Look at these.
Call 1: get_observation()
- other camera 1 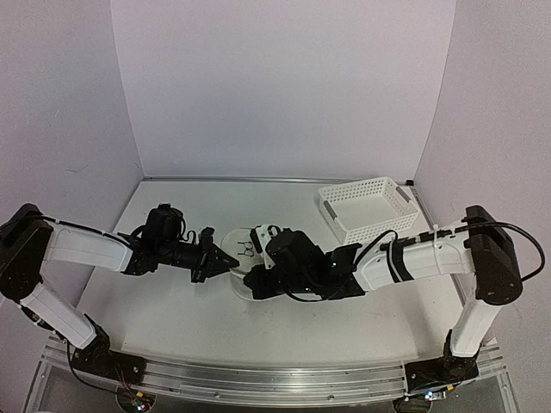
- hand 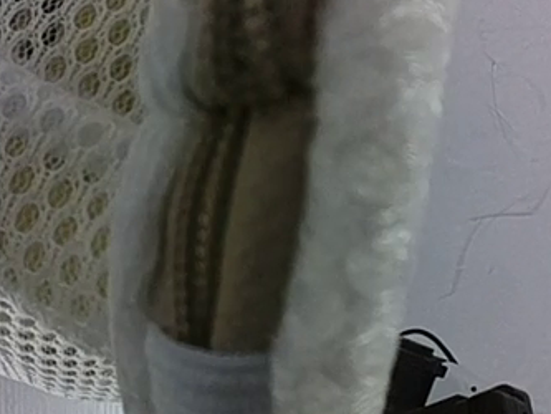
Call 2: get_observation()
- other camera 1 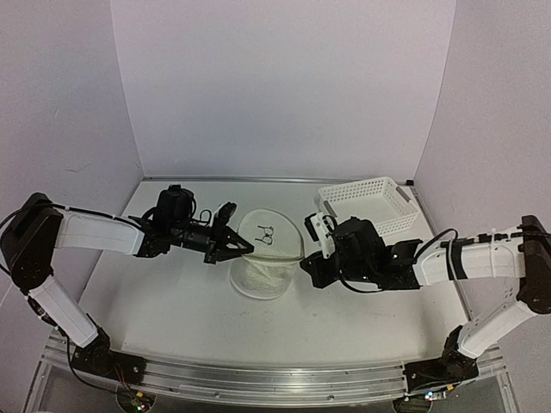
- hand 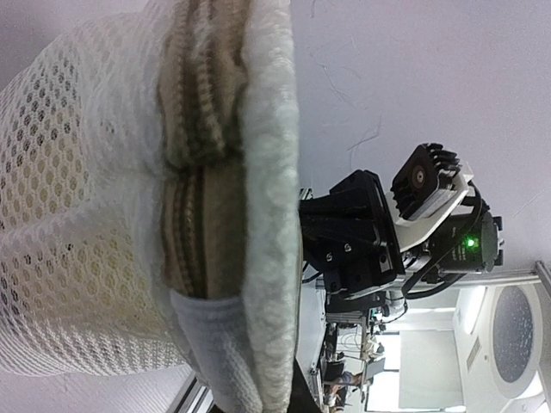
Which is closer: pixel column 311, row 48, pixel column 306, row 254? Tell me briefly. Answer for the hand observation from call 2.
Closer: pixel column 306, row 254
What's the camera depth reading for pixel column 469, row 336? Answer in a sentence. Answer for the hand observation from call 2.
It's 359 centimetres away.
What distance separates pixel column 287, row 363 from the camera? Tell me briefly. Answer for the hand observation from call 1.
Close to 6 centimetres.
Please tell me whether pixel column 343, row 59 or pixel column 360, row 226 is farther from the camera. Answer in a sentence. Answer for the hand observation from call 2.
It's pixel column 343, row 59.
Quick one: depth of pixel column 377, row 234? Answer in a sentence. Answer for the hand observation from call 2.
It's 21 centimetres away.
